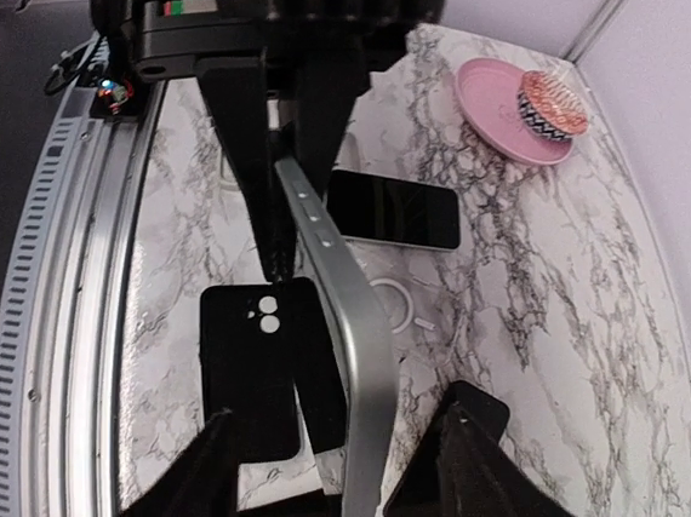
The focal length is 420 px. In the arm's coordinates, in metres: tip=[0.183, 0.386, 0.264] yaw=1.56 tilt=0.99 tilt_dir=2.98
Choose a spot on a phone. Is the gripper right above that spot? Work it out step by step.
Phone: at (378, 208)
Spot straight below the gripper: (340, 435)
Gap right in the picture ≈ 0.096 m
Gap up in the picture ≈ 0.217 m
Picture right, in the arm's axes = (cos(yaw), sin(yaw)) = (cos(1.56), sin(1.56)) = (0.011, 1.000)
Picture up, in the arm's axes = (-sin(yaw), cos(yaw)) = (-1.000, 0.011)
Move = gap right * picture right + gap up * picture up = 0.096 * (0.011, 1.000) + 0.217 * (-1.000, 0.011) = (-0.216, 0.098) m
Target = tip + move = (0.183, 0.386) + (-0.216, 0.098) = (-0.033, 0.484) m
Length of the move = sqrt((-0.216)^2 + 0.098^2) = 0.237 m
Lined up (within 0.02 m)? 0.237 >= 0.02, so no
